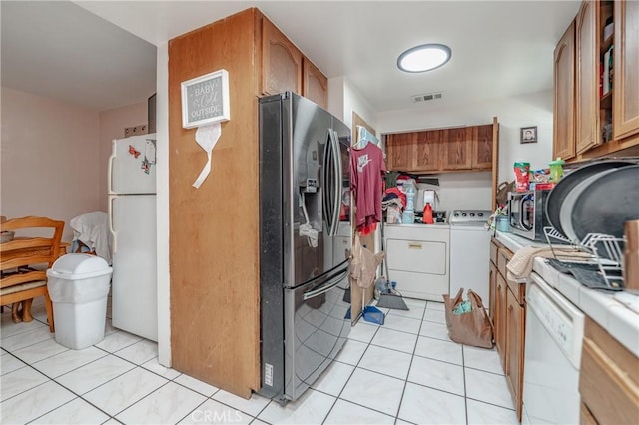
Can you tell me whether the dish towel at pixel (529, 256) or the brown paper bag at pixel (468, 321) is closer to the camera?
dish towel
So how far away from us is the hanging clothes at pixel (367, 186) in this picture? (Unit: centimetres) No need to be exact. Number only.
248
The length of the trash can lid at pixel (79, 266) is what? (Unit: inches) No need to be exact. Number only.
16
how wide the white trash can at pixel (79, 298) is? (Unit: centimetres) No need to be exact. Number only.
37
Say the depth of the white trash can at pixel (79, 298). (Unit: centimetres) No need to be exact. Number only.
217
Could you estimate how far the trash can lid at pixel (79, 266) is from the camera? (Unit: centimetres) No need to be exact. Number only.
218
